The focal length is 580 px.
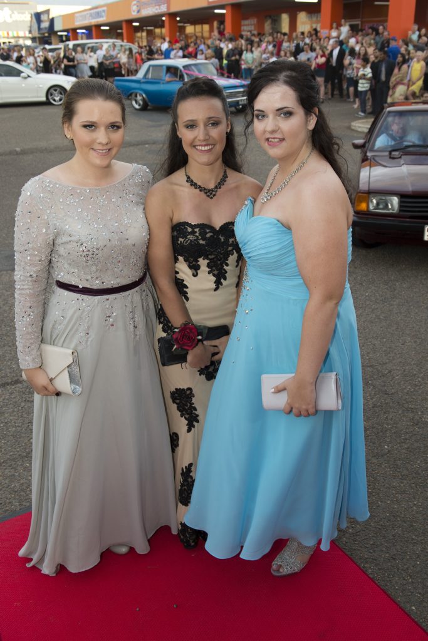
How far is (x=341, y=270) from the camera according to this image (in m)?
1.99

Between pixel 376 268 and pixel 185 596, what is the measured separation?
15.3 feet

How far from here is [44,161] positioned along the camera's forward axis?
1205 centimetres

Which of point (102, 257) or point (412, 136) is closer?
point (102, 257)

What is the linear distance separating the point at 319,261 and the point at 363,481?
1139mm

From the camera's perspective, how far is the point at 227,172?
2.57 m

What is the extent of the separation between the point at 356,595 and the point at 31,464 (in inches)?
77.0

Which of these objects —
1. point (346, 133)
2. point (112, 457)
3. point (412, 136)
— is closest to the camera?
point (112, 457)

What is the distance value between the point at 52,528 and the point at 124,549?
16.1 inches

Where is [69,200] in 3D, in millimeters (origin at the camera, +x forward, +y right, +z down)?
(2217, -552, -457)

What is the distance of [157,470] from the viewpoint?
2740mm

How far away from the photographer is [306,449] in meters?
2.26

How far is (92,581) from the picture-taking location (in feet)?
8.54

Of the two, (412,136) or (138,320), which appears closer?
(138,320)

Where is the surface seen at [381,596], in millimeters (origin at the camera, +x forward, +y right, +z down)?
(2527, 730, 1200)

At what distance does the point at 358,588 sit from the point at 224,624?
62cm

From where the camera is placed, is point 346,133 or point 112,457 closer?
point 112,457

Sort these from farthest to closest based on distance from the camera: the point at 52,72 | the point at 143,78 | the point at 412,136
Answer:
the point at 52,72, the point at 143,78, the point at 412,136

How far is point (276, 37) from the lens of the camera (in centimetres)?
2373

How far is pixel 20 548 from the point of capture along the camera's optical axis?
279cm

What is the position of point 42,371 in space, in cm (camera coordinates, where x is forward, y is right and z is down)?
(239, -70, 21)

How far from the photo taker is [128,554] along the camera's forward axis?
2.78 meters

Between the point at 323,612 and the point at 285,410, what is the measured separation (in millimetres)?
954
